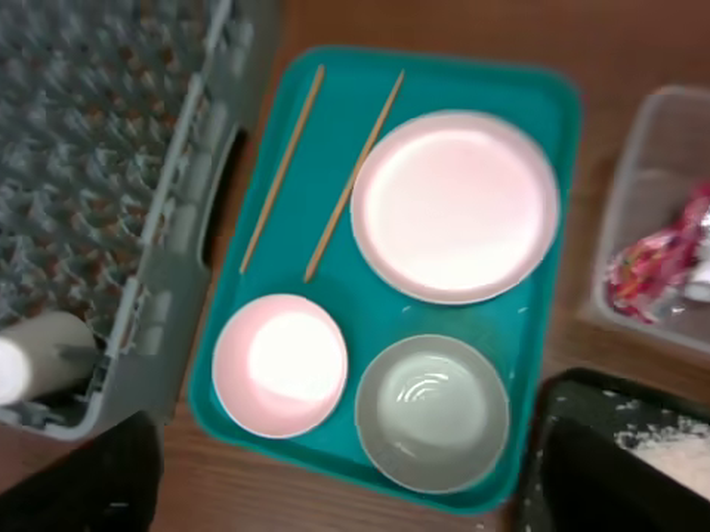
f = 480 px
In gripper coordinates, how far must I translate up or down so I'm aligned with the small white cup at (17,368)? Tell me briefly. Go 16.5 centimeters down.
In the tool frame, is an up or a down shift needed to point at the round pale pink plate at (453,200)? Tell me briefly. Move down.
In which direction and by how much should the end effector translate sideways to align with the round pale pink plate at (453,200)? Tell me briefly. Estimate: 9.7 centimeters to the right.
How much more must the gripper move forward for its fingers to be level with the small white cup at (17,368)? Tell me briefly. 24.0 centimeters in the pointing direction.
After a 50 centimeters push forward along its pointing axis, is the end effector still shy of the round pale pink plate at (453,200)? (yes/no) No.
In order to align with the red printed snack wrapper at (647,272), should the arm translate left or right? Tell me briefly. The answer is right.
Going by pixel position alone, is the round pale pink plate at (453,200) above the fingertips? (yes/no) Yes.
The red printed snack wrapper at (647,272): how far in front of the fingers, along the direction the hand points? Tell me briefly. That'd be 29.5 centimeters.
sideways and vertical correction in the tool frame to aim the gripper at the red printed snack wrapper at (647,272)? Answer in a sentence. It's 25.1 centimeters to the right and 10.3 centimeters down in the gripper's frame.
